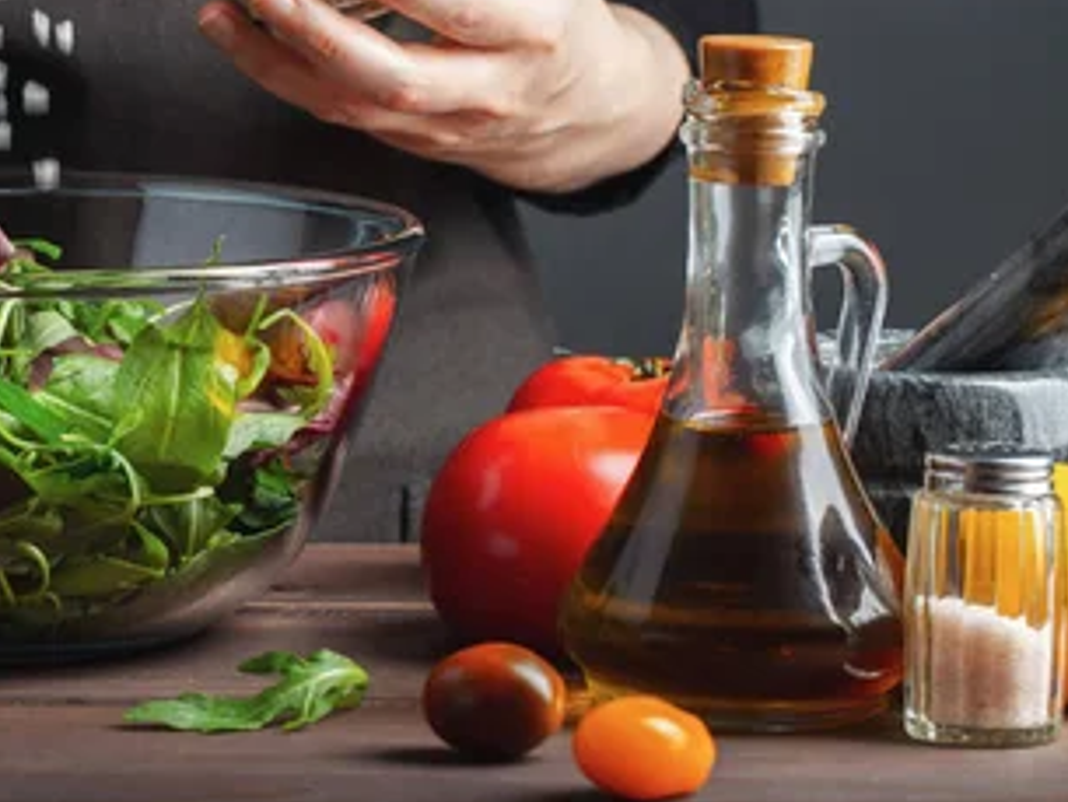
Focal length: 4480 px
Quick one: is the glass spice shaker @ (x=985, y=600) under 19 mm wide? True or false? False.
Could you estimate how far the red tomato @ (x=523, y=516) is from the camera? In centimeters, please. 123.1 cm.
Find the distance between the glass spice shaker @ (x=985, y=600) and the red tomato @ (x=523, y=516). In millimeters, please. 145 mm.
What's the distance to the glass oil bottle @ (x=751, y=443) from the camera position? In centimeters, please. 114.9 cm.
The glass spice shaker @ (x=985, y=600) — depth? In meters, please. 1.133 m.
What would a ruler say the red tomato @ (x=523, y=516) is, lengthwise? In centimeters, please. 7.3 cm.
